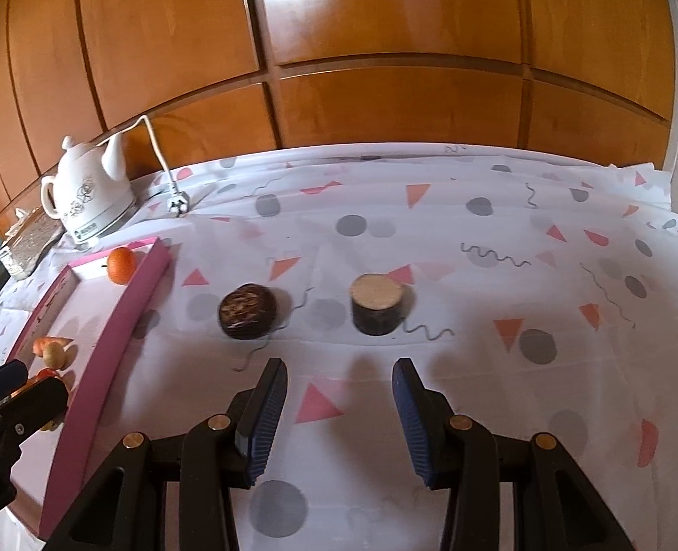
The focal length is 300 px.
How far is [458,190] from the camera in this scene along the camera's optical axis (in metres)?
0.286

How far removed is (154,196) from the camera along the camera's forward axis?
0.457m

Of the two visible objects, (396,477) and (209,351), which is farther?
(209,351)

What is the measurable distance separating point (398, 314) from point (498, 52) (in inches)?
15.79

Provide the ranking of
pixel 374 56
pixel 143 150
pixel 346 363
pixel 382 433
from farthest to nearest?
pixel 143 150 → pixel 374 56 → pixel 346 363 → pixel 382 433

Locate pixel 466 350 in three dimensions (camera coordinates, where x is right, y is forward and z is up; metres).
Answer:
(0.081, 0.174, -0.047)

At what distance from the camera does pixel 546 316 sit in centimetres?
18.2

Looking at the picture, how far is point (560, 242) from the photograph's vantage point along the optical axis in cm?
24.1

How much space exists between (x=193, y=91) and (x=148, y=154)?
0.532 ft

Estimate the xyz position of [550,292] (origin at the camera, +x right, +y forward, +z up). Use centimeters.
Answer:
(17.2, 19.8, -1.2)

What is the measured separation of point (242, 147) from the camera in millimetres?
443

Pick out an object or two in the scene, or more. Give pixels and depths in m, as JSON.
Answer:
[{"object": "patterned cloth", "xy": [540, 287], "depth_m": 0.204}]

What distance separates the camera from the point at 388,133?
0.404 m

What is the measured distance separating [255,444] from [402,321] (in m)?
0.148

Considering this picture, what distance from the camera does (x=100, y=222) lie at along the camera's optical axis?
1.213ft

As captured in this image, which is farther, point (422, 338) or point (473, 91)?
point (473, 91)

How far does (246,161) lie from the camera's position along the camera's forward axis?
0.417m

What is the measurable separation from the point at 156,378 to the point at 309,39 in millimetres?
438
